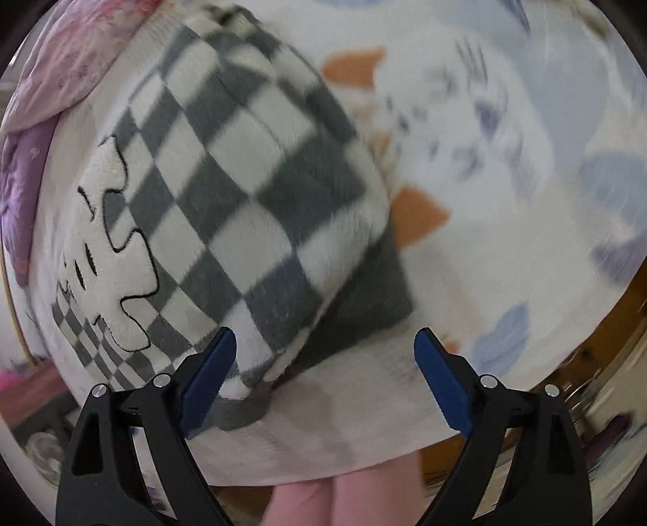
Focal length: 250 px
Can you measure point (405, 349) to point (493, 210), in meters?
Roughly 0.125 m.
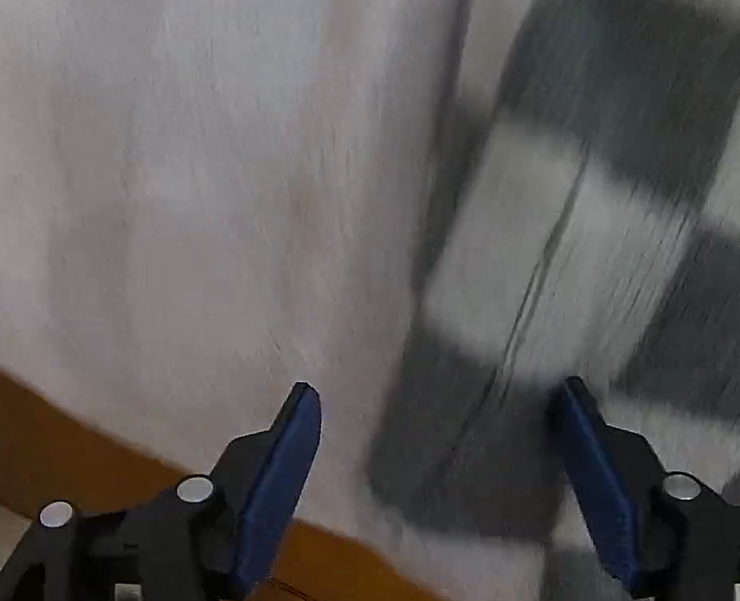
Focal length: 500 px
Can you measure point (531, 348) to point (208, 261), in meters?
Roughly 0.104 m.
